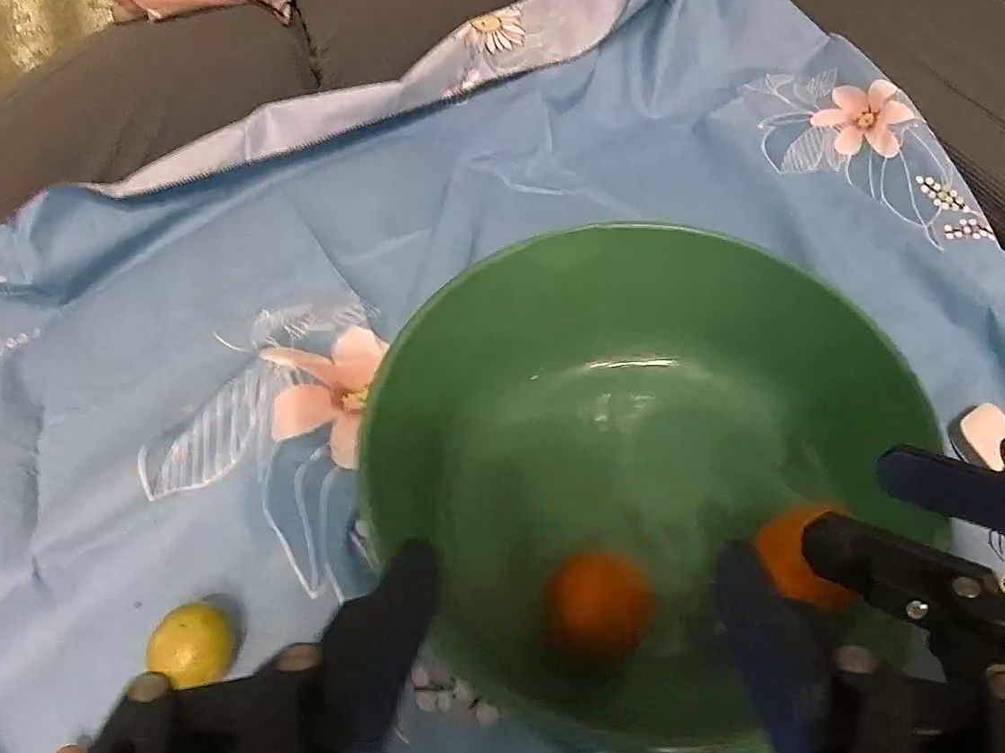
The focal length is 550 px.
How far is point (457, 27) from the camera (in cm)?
45.0
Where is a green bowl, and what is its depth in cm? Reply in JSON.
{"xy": [647, 326], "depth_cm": 27.2}
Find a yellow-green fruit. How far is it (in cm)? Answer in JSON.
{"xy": [189, 639], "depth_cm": 16.1}
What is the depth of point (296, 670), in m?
0.070
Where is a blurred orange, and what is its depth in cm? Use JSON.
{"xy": [599, 605], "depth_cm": 18.0}
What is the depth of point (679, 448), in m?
0.263
